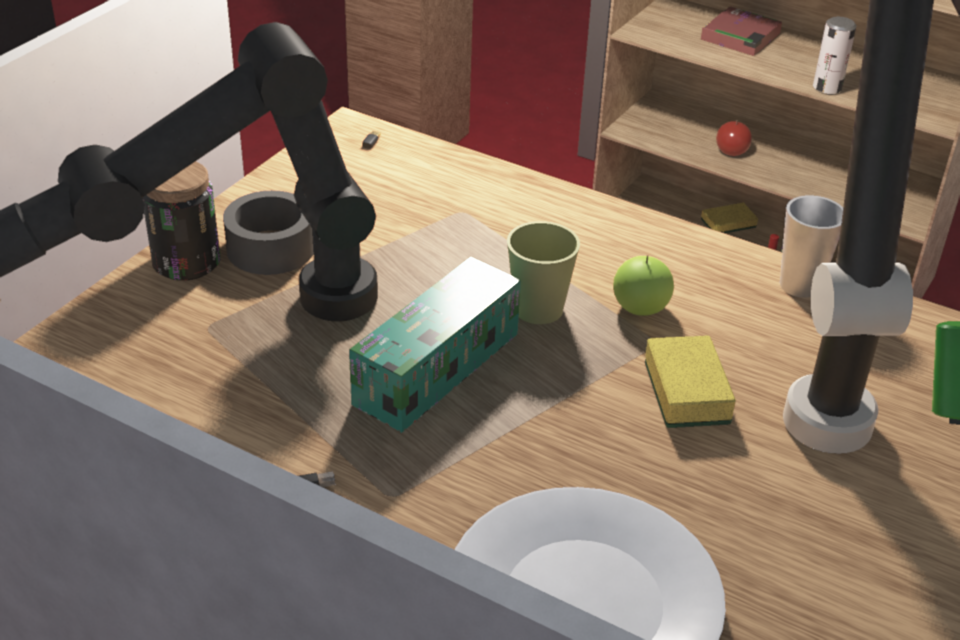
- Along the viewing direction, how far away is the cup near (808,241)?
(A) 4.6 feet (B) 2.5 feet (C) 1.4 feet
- A
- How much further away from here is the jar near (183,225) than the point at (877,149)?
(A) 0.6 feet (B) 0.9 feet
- B
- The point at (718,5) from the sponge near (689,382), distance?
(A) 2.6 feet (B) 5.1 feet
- B
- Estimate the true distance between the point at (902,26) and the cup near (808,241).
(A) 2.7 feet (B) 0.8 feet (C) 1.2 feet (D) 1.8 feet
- C
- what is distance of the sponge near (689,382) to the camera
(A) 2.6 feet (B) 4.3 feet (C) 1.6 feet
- B
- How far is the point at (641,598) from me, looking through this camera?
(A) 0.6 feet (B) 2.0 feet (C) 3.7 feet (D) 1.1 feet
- C
